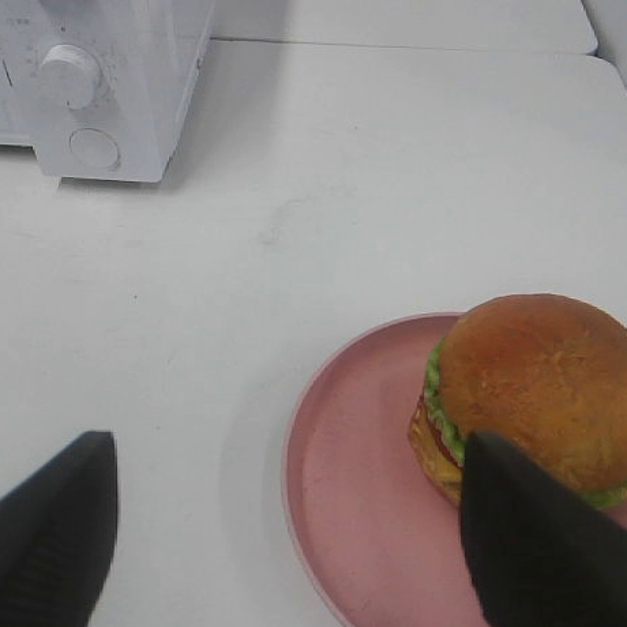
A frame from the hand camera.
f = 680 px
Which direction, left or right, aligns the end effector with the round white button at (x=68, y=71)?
left
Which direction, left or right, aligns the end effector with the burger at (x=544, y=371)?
right
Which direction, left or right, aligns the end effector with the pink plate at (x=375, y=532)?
right
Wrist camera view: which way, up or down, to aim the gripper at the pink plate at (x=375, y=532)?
down
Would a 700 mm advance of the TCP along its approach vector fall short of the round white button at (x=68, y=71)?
nope
